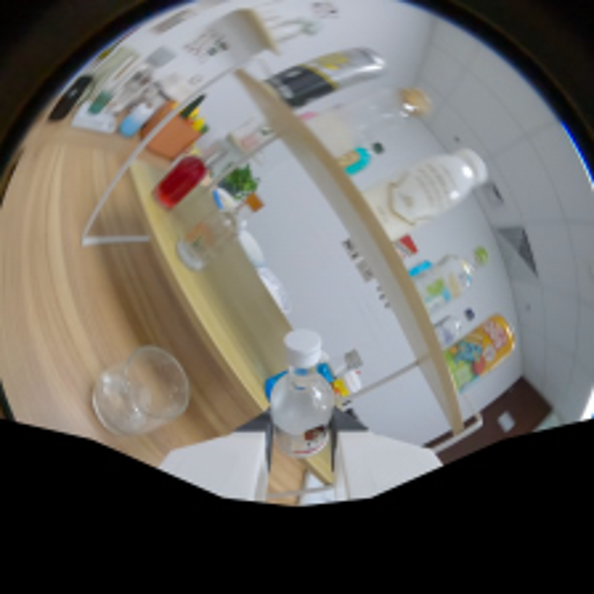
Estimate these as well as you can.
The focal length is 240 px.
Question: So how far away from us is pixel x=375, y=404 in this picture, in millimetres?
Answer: Depth: 2157 millimetres.

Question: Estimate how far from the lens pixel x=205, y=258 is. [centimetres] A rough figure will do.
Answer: Maybe 21 centimetres.

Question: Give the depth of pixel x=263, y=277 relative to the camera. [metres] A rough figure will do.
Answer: Its depth is about 0.64 metres.

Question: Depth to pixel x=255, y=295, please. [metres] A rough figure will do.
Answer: Estimated at 0.33 metres.

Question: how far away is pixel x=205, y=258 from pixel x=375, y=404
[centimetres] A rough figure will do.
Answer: My estimate is 243 centimetres.

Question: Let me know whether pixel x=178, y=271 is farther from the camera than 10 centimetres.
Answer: yes

